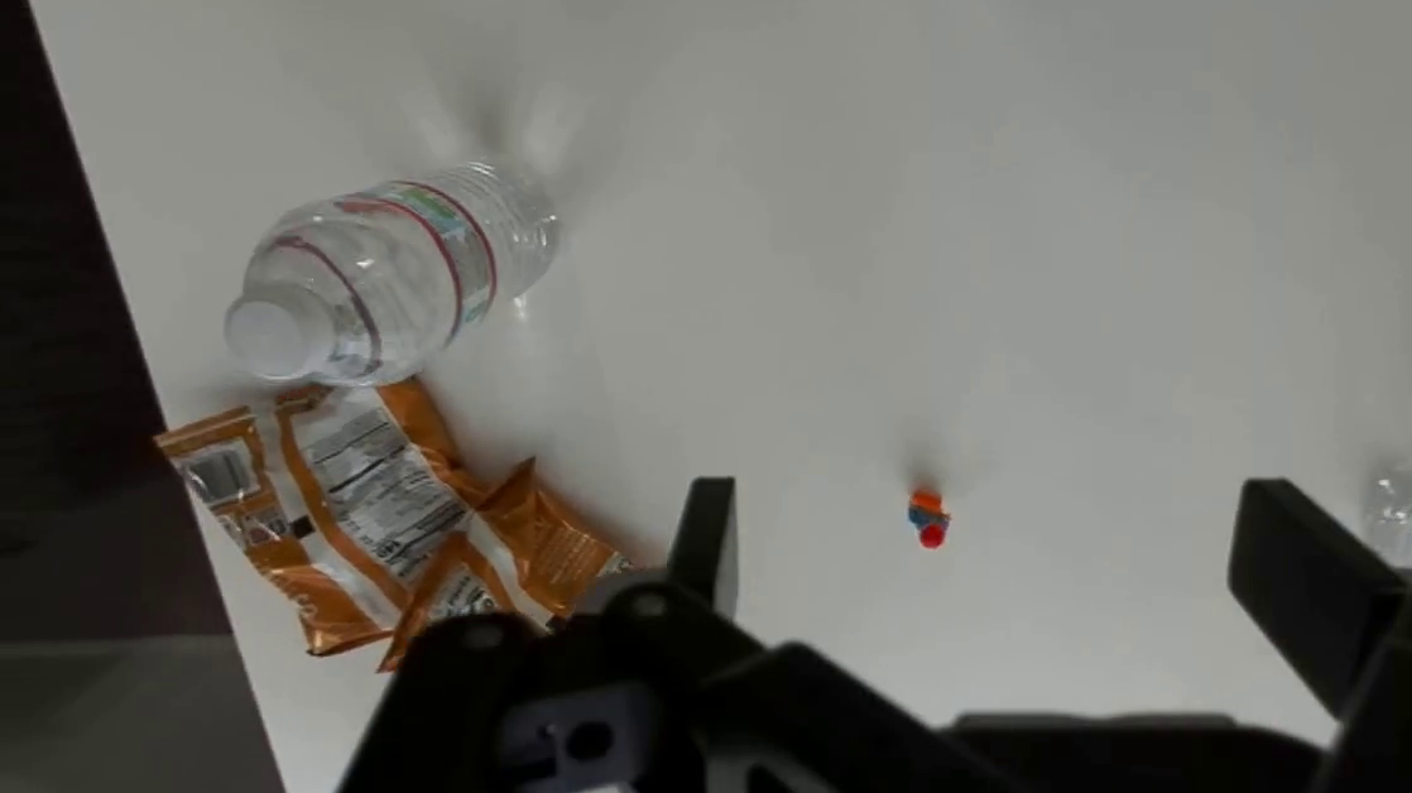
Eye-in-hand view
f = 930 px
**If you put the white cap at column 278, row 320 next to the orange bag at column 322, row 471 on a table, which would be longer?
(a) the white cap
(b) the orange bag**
b

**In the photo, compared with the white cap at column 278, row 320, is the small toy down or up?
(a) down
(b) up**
a

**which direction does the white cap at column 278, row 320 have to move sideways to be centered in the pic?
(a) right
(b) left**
a

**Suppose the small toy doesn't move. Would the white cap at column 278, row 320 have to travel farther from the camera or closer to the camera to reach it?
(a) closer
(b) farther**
b

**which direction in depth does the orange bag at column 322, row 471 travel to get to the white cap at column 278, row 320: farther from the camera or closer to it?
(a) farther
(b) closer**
b

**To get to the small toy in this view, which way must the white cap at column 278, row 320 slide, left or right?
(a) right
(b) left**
a

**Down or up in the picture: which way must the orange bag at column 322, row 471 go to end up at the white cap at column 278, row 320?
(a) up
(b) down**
a

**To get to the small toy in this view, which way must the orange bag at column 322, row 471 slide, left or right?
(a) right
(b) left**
a

